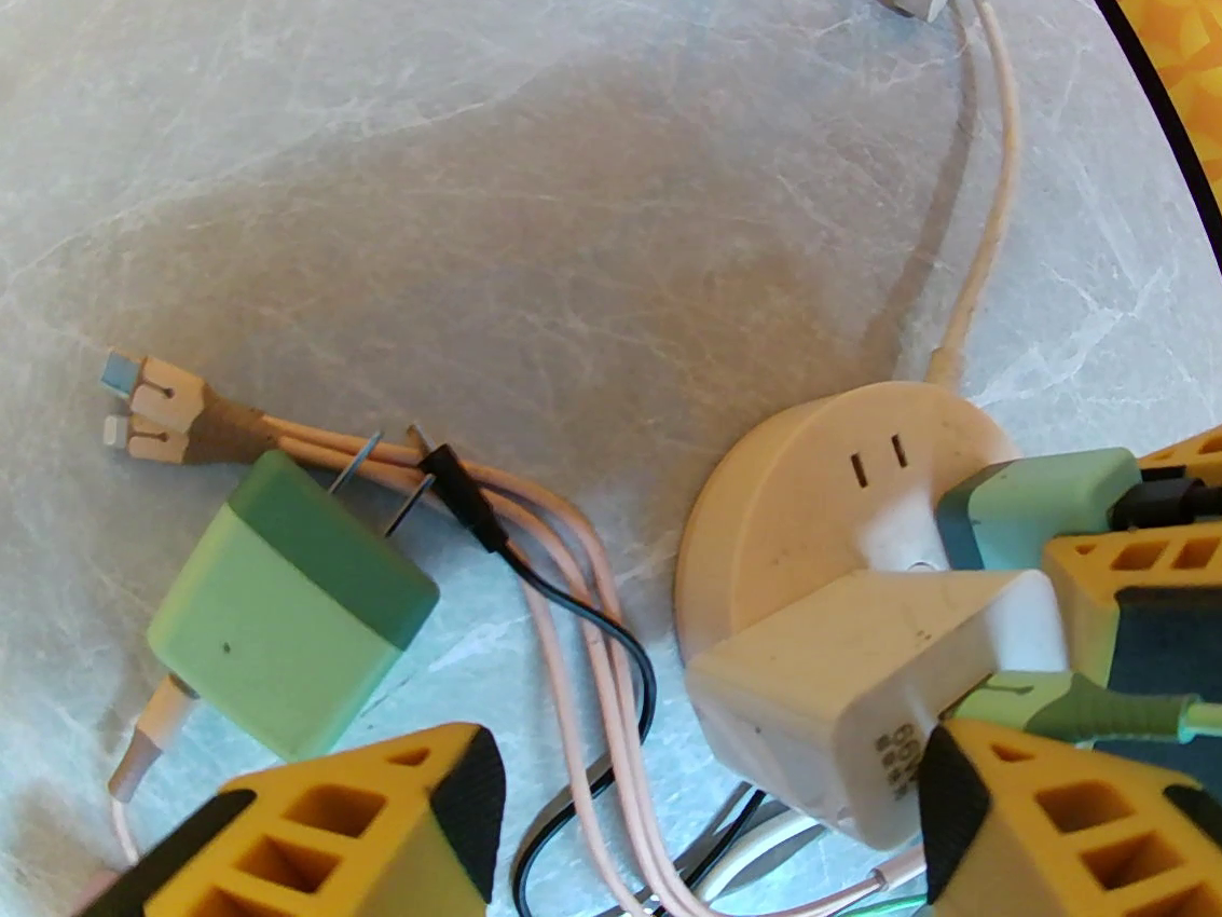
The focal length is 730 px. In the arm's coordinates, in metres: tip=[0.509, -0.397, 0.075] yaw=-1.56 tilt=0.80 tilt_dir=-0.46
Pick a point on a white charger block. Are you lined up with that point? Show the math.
White charger block: pixel (853, 666)
Going straight down, the gripper lands at: (531, 661)
Error right in the picture ≈ 0.030 m
Error up in the picture ≈ 0.006 m
Picture right, in the arm's axes = (cos(yaw), sin(yaw)) = (cos(-1.56), sin(-1.56)) = (0.011, -1.000)
Picture up, in the arm's axes = (-sin(yaw), cos(yaw)) = (1.000, 0.011)
Move = error right × picture right + error up × picture up = 0.030 × (0.011, -1.000) + 0.006 × (1.000, 0.011) = (0.006, -0.030) m
Goal = tip + move = (0.509, -0.397) + (0.006, -0.030) = (0.515, -0.427) m
Length of the move = √(0.006² + (-0.030)²) = 0.031 m
Lined up (within 0.02 m)? 0.031 ≥ 0.02, so no
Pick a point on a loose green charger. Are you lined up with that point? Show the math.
Loose green charger: pixel (283, 611)
Going straight down, the gripper lands at: (531, 661)
Error right in the picture ≈ -0.052 m
Error up in the picture ≈ 0.012 m
Picture right, in the arm's axes = (cos(yaw), sin(yaw)) = (cos(-1.56), sin(-1.56)) = (0.011, -1.000)
Picture up, in the arm's axes = (-sin(yaw), cos(yaw)) = (1.000, 0.011)
Move = error right × picture right + error up × picture up = -0.052 × (0.011, -1.000) + 0.012 × (1.000, 0.011) = (0.011, 0.052) m
Goal = tip + move = (0.509, -0.397) + (0.011, 0.052) = (0.520, -0.345) m
Length of the move = √(0.011² + 0.052²) = 0.053 m
Lined up (within 0.02 m)? 0.053 ≥ 0.02, so no
